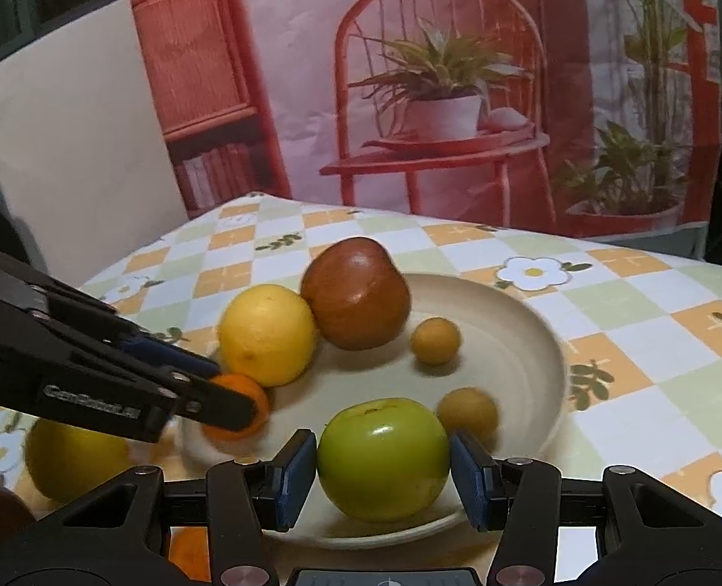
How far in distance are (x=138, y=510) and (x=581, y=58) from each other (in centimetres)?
100.3

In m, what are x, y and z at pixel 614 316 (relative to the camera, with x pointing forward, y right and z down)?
(0.267, 0.161, 0.013)

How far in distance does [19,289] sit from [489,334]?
247 mm

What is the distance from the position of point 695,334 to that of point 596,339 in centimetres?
6.9

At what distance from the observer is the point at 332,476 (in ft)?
0.436

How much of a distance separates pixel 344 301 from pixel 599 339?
0.496ft

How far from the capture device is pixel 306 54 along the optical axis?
2.463ft

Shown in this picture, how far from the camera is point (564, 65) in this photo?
0.791 m

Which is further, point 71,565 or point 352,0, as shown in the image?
point 352,0

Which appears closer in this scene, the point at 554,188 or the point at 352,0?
the point at 352,0

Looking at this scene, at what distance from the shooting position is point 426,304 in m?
0.296

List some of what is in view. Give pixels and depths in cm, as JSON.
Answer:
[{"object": "tabletop", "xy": [719, 395], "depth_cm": 18.8}, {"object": "green apple", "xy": [384, 460], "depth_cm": 12.7}]

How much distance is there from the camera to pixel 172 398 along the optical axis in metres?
0.148

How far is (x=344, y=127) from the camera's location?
82.7 centimetres

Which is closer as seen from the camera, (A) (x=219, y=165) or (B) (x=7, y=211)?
(A) (x=219, y=165)

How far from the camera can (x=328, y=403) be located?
241 mm

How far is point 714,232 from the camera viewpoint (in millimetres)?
1016

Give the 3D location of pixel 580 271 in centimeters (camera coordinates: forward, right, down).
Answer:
(32.5, 16.4, -1.9)
